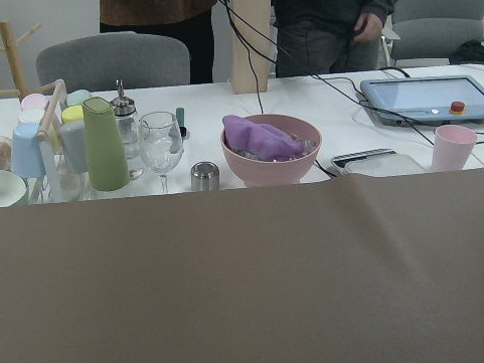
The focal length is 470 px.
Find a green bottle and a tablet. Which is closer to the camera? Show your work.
Green bottle: pixel (106, 149), depth: about 76.5 cm
Tablet: pixel (423, 99), depth: about 117.2 cm
Compare the depths: 76.5 < 117.2
Answer: green bottle
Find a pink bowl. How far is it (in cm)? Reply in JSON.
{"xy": [255, 173], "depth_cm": 86.1}
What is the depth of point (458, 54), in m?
2.192
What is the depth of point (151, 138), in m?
0.773
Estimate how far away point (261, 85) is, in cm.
130.4
